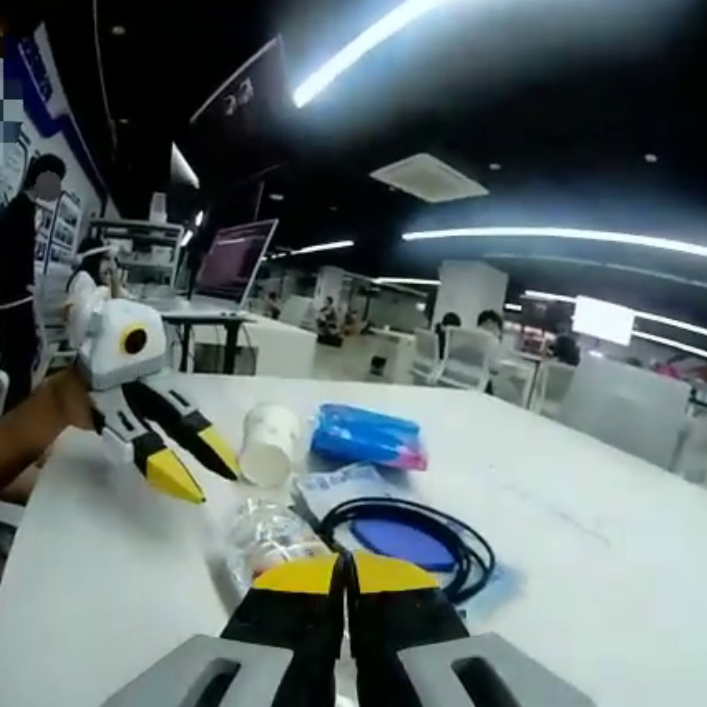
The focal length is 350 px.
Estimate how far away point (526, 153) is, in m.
2.13
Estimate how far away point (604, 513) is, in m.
0.38
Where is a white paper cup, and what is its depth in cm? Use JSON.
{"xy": [268, 448], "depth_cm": 33.8}
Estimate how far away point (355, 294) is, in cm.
547.7
